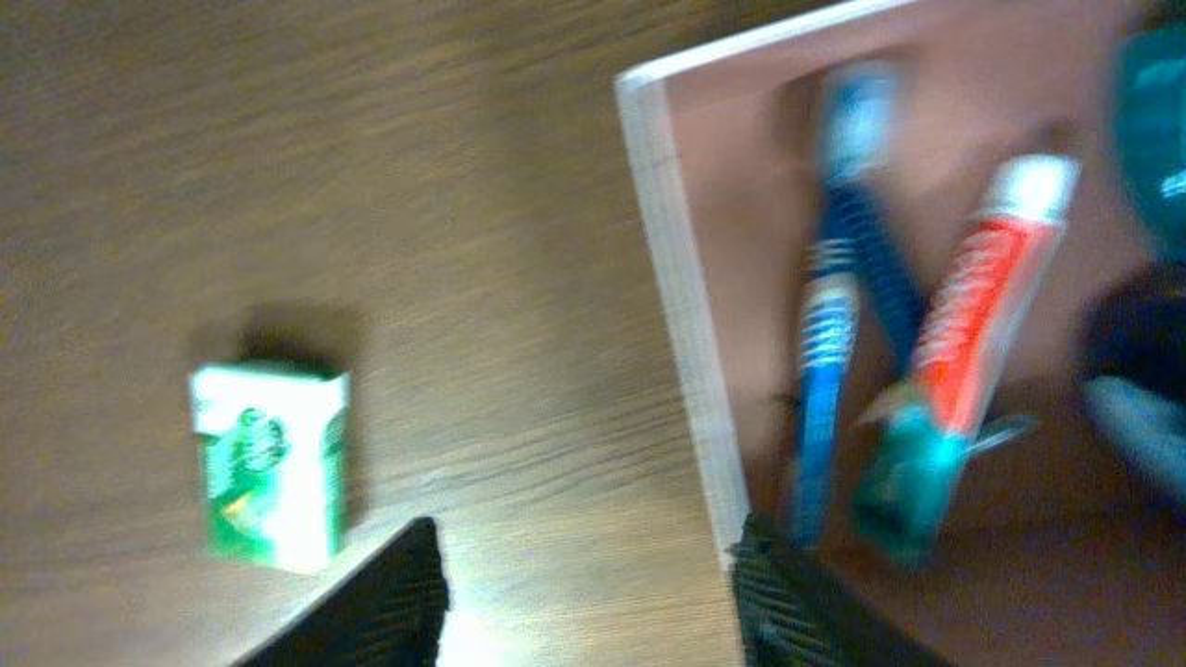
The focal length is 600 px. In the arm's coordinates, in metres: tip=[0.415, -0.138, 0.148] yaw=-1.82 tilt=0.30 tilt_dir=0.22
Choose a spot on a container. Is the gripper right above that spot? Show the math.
Container: at (677, 371)
Going straight down, the gripper lands at: (645, 348)
Error right in the image ≈ 0.013 m
Error up in the image ≈ -0.009 m
Image right, in the arm's axes = (cos(yaw), sin(yaw)) = (cos(-1.82), sin(-1.82)) = (-0.247, -0.969)
Image up, in the arm's axes = (-sin(yaw), cos(yaw)) = (0.969, -0.247)
Move = error right × image right + error up × image up = 0.013 × (-0.247, -0.969) + (-0.009) × (0.969, -0.247) = (-0.012, -0.010) m
Goal = tip + move = (0.415, -0.138) + (-0.012, -0.010) = (0.403, -0.148) m
Length of the move = √((-0.012)² + (-0.010)²) = 0.016 m
Lined up (within 0.02 m)? 0.016 < 0.02, so yes
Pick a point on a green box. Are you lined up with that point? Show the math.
Green box: at (273, 462)
Going straight down, the gripper lands at: (645, 348)
Error right in the image ≈ -0.149 m
Error up in the image ≈ -0.047 m
Image right, in the arm's axes = (cos(yaw), sin(yaw)) = (cos(-1.82), sin(-1.82)) = (-0.247, -0.969)
Image up, in the arm's axes = (-sin(yaw), cos(yaw)) = (0.969, -0.247)
Move = error right × image right + error up × image up = -0.149 × (-0.247, -0.969) + (-0.047) × (0.969, -0.247) = (-0.009, 0.156) m
Goal = tip + move = (0.415, -0.138) + (-0.009, 0.156) = (0.406, 0.018) m
Length of the move = √((-0.009)² + 0.156²) = 0.156 m
Lined up (within 0.02 m)? 0.156 ≥ 0.02, so no
